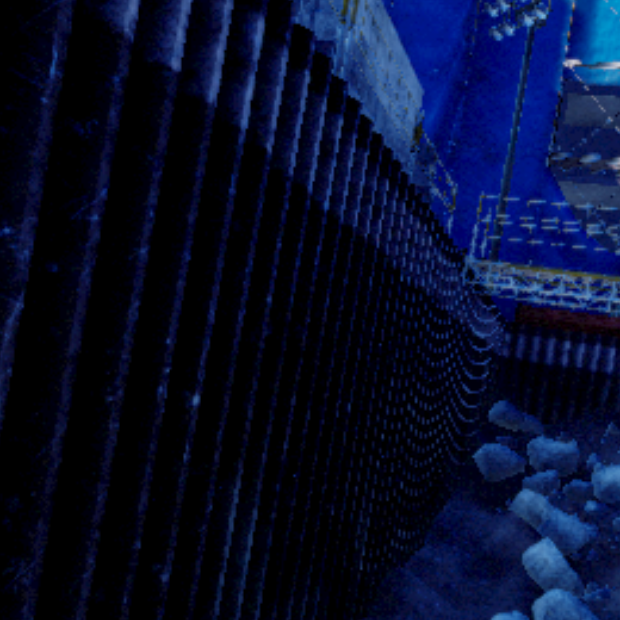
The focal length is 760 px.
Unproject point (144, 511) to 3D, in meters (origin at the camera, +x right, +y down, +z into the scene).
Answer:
(-1.10, 1.38, 5.19)

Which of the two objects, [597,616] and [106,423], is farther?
[597,616]

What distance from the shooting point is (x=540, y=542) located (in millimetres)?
15287

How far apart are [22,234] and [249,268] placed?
8.38 feet

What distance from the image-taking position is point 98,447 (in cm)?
468

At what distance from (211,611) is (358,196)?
4.65 metres

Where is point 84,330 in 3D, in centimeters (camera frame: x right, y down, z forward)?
(-130, 14, 462)

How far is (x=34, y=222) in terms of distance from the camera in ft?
12.9

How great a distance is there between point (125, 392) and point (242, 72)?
2.49 m

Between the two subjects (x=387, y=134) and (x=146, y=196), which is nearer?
(x=146, y=196)

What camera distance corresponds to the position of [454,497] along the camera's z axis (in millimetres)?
19001

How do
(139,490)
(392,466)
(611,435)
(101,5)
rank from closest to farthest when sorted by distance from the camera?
(101,5) → (139,490) → (392,466) → (611,435)

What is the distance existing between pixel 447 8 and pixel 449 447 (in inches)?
940

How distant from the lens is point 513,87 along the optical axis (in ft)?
110

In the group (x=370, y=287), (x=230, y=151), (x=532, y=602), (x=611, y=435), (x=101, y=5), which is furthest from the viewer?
(x=611, y=435)

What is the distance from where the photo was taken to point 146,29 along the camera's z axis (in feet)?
15.8

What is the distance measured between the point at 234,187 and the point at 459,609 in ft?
34.6

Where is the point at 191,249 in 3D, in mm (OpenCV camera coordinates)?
(-822, -412, 5651)

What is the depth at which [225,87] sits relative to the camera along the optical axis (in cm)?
577

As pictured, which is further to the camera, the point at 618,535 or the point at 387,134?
the point at 618,535

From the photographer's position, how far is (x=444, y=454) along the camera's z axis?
1721 cm

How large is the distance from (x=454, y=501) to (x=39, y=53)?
16777 millimetres

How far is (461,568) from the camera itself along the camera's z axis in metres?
15.4
